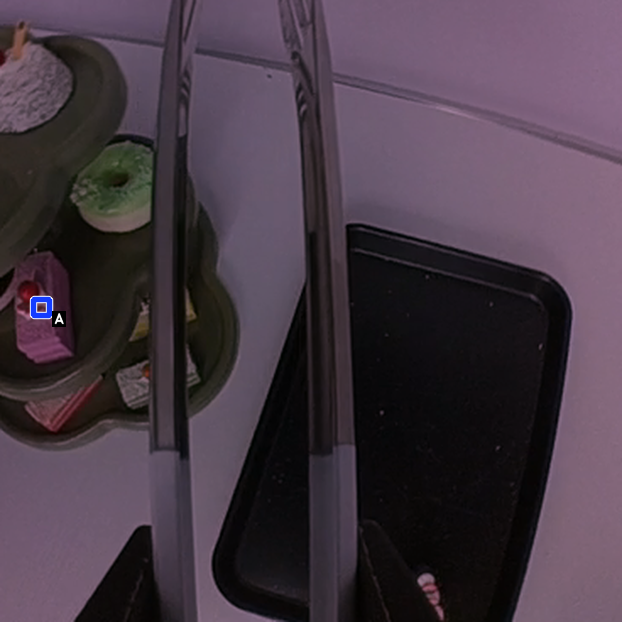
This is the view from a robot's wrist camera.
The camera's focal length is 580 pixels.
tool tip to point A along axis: 233 millimeters.
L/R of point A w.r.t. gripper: Left.
